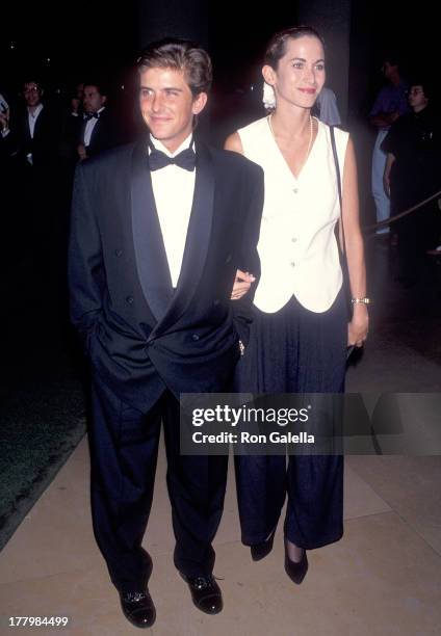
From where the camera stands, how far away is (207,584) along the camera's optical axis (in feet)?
7.79

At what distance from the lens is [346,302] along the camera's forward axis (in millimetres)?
2387

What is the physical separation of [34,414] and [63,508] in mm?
1168

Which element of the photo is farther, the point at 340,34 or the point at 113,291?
the point at 340,34

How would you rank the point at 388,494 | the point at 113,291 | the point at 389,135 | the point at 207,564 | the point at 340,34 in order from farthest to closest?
1. the point at 340,34
2. the point at 389,135
3. the point at 388,494
4. the point at 207,564
5. the point at 113,291

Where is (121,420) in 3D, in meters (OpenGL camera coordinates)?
(-0.33, -0.34, -2.08)

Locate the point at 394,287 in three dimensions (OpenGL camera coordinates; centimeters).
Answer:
(185, 33, -666)

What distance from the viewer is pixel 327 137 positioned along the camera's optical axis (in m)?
2.27

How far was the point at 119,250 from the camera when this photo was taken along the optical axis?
196 centimetres

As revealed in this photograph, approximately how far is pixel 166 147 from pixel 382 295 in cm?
476

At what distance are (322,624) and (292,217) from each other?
1.47m

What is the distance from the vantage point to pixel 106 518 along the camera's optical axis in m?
2.21

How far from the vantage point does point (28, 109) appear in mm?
8961

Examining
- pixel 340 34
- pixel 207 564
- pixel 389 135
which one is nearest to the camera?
pixel 207 564

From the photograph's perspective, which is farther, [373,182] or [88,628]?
[373,182]

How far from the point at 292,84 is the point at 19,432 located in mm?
2654

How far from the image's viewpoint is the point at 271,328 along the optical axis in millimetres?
2293

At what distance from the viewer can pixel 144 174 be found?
6.28ft

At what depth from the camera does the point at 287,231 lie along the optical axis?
219cm

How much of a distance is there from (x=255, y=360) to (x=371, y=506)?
1142 mm

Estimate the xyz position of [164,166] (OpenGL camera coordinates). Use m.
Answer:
(-0.17, 0.47, -1.94)

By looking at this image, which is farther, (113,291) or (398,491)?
(398,491)

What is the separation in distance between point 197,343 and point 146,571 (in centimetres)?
93
